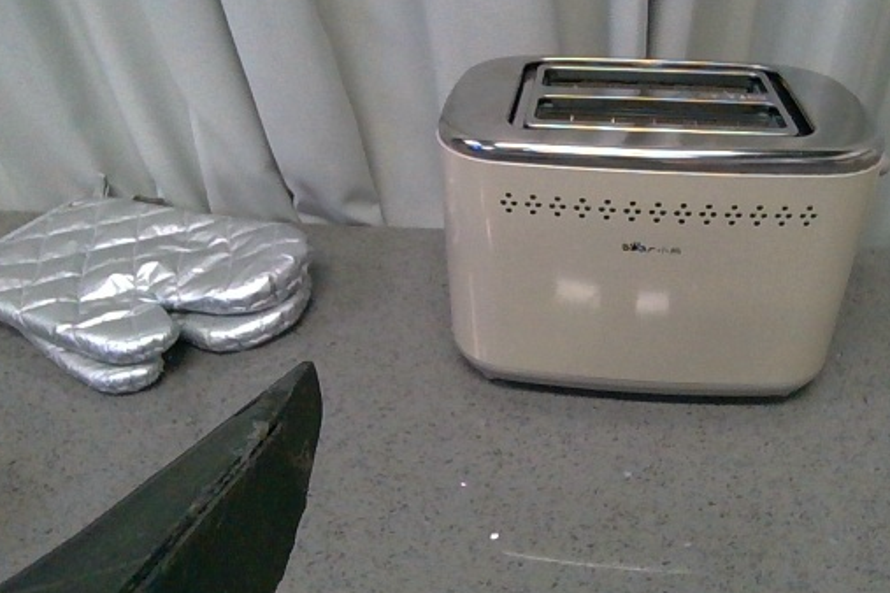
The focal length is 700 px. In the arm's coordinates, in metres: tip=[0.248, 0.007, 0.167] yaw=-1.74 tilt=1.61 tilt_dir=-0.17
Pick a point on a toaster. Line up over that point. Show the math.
Toaster: pixel (660, 235)
Where the gripper would land: below the picture
Error right in the picture ≈ 0.057 m
Error up in the picture ≈ 0.260 m
Picture right, in the arm's axes = (cos(yaw), sin(yaw)) = (cos(-1.74), sin(-1.74)) = (-0.168, -0.986)
Picture up, in the arm's axes = (-sin(yaw), cos(yaw)) = (0.986, -0.168)
Move = error right * picture right + error up * picture up = 0.057 * (-0.168, -0.986) + 0.260 * (0.986, -0.168) = (0.247, -0.100) m
Target = tip + move = (0.248, 0.007) + (0.247, -0.100) = (0.495, -0.093) m
Length of the move = sqrt(0.247^2 + (-0.100)^2) = 0.266 m
Lined up before the move (within 0.02 m)? 0.266 >= 0.02, so no
